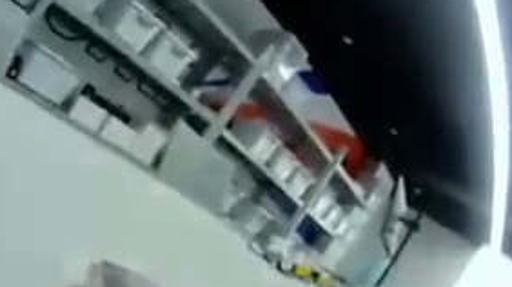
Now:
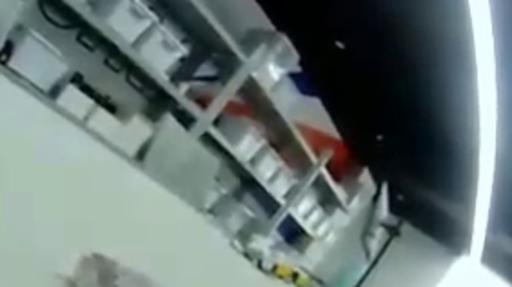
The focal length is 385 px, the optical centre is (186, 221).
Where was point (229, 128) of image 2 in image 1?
[243, 130]
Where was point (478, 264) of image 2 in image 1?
[499, 254]
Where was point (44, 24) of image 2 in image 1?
[52, 37]
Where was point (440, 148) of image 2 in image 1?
[454, 139]
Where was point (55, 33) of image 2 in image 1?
[63, 46]
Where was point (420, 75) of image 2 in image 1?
[429, 67]
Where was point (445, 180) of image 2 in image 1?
[461, 172]
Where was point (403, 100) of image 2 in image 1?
[415, 93]
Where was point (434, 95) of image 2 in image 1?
[445, 86]
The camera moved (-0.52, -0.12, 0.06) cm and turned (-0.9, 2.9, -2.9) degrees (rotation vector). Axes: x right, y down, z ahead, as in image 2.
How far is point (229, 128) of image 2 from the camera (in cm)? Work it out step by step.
Match in image 1: (243, 130)
Lens distortion: small
Without the rotation = (243, 130) rotated by (0.9, -2.9, 2.9) degrees = (228, 127)
Parallax in x = 228 − 229 = -1 px, too small to triangulate
Depth by eye ≈ 334.1 cm
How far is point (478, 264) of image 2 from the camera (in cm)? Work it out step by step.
Match in image 1: (499, 254)
Lens distortion: too large to triangulate
Depth by eye ≈ 457.9 cm
